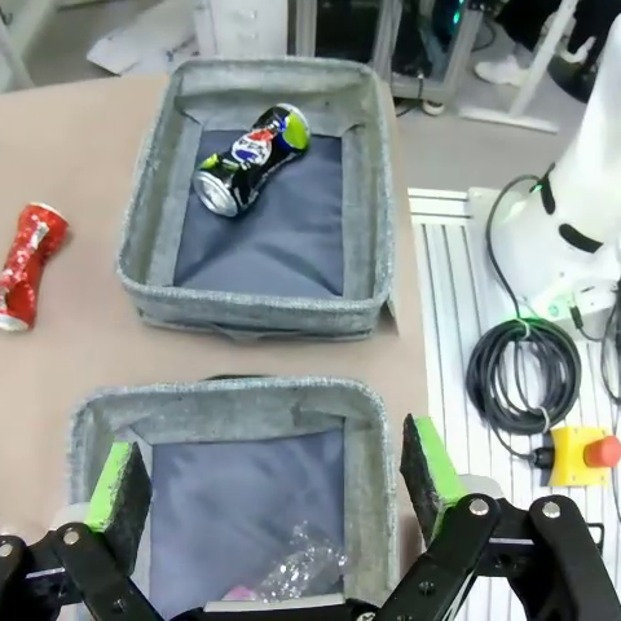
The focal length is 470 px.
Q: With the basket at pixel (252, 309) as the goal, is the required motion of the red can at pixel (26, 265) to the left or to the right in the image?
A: Right
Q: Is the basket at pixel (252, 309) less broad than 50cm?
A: Yes
